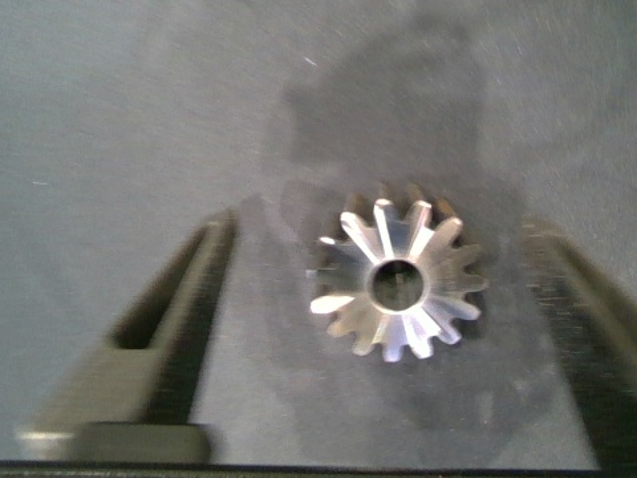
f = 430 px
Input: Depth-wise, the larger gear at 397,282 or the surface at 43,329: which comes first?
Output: The larger gear at 397,282.
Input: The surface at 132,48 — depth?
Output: 5.6 inches.
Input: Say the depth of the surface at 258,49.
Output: 5.4 inches.
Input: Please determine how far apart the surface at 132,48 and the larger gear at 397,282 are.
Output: 4.4 inches.
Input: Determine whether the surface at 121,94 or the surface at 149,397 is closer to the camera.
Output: The surface at 149,397.
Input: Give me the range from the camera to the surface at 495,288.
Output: 6.0 inches.
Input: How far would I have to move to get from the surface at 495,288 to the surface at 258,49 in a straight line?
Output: 4.5 inches.
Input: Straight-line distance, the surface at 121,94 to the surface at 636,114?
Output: 6.6 inches.
